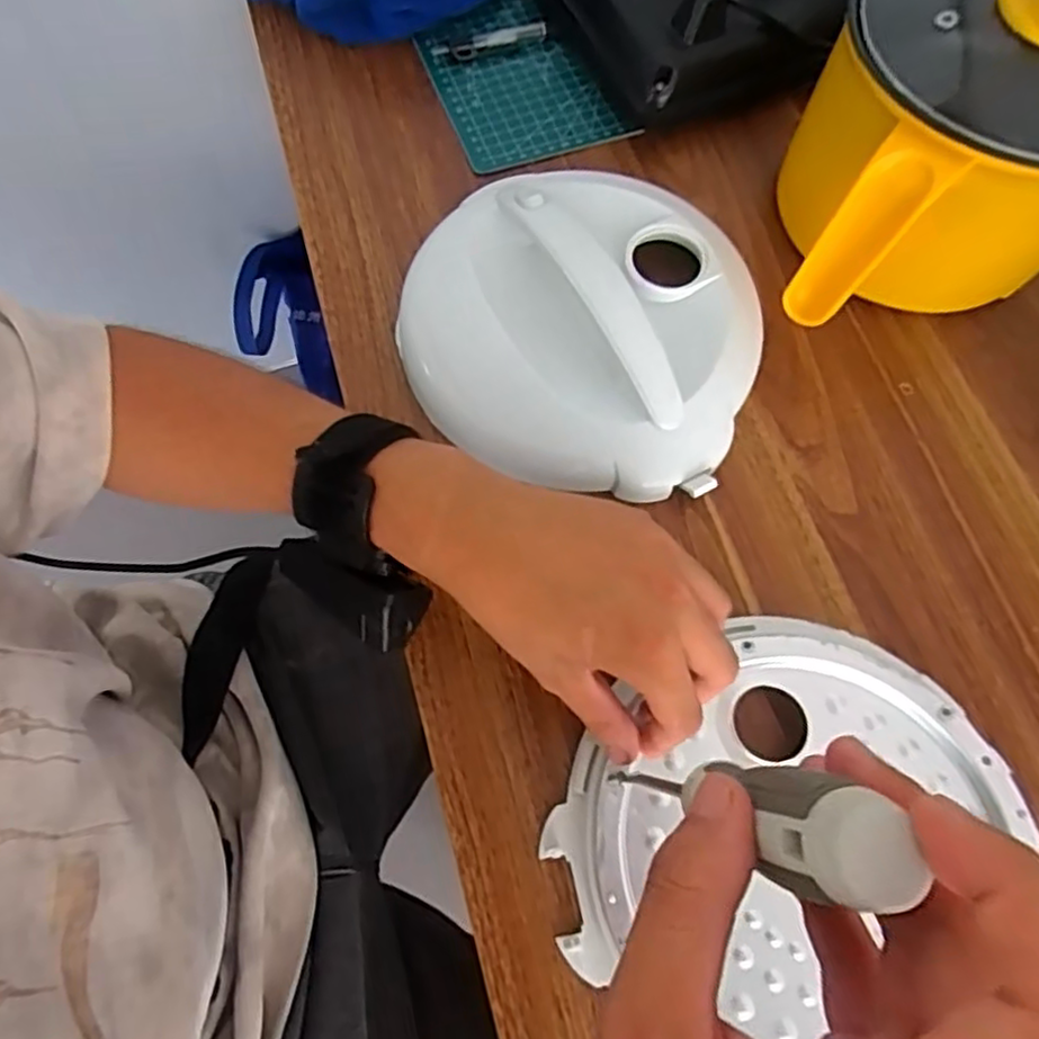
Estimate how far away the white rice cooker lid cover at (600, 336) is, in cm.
41.5
